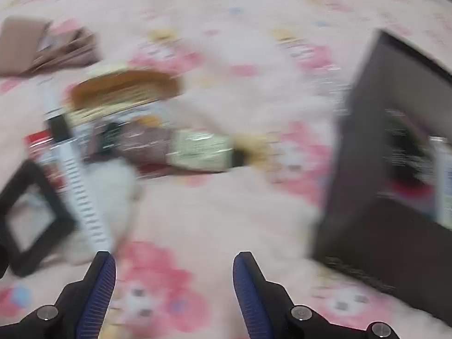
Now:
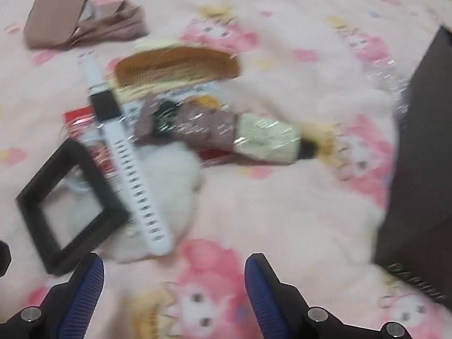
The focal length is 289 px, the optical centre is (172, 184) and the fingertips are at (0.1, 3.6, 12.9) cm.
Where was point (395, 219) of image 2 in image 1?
[328, 216]
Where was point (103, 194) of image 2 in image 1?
[56, 206]
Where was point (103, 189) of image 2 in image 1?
[55, 202]
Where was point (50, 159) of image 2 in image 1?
[11, 178]
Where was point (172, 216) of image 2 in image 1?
[113, 222]
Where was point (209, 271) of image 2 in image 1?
[148, 269]
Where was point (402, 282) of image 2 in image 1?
[341, 274]
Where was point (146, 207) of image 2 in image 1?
[90, 215]
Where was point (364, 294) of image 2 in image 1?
[294, 285]
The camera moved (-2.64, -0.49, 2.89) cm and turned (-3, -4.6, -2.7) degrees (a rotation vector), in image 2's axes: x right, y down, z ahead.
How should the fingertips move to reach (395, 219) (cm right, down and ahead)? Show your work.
Match in image 1: (328, 216)
Lens distortion: too large to triangulate
Depth by eye: about 16.5 cm
Right of the camera: about 16.5 cm
Down from the camera: about 2.6 cm
From the fingertips = (right, down, depth) - fingertips = (16.5, 2.6, 16.5) - (0.1, 3.6, 12.9) = (16.4, -1.0, 3.6) cm
Is that point where the fingertips would close? no
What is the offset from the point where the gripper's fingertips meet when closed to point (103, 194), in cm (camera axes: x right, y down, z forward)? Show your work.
Match in image 1: (56, 206)
Lens distortion: too large to triangulate
Depth by eye: about 17.5 cm
Right of the camera = (x - centre x) * depth / focal length = (103 - 172) * 17.5 / 289 = -4.2 cm
Down from the camera = (y - centre y) * depth / focal length = (194 - 184) * 17.5 / 289 = 0.6 cm
From the fingertips = (right, down, depth) - fingertips = (-4.2, 0.6, 17.5) - (0.1, 3.6, 12.9) = (-4.3, -3.0, 4.6) cm
Is that point where the fingertips would close? no
